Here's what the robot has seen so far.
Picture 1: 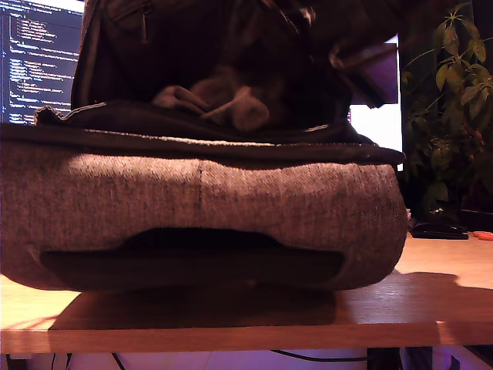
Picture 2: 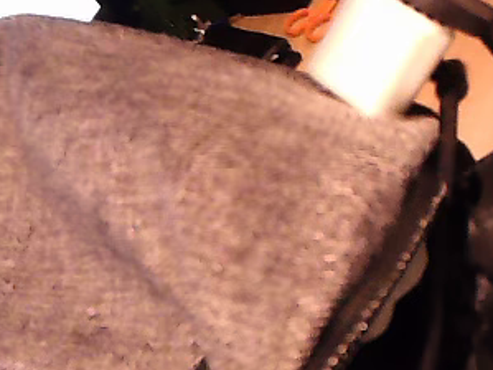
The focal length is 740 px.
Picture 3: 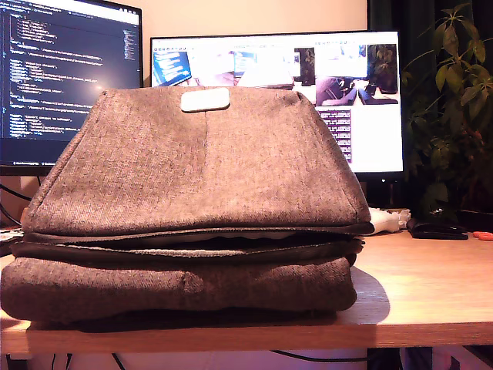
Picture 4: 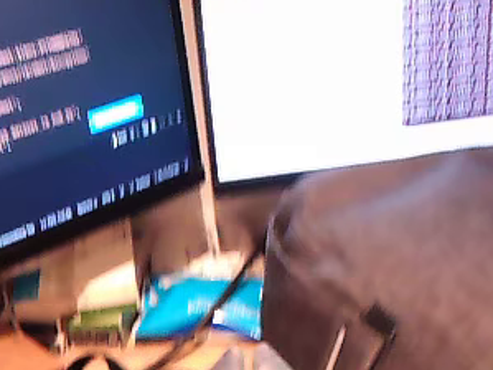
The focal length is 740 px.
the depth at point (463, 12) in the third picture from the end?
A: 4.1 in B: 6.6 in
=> B
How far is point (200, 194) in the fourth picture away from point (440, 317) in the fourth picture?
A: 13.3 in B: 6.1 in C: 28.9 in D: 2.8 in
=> A
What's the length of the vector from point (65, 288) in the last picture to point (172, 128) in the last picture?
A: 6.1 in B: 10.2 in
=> A
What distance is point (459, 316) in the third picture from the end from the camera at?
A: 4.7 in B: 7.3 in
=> B
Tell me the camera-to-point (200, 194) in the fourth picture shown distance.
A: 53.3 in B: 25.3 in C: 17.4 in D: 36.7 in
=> B
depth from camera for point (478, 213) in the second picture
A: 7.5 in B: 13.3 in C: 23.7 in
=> A
